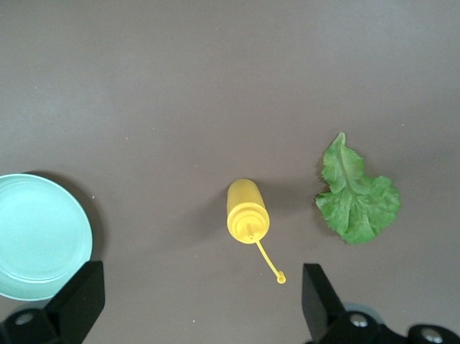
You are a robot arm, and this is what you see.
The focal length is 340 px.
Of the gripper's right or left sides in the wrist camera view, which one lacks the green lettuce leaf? left
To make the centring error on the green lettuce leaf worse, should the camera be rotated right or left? left
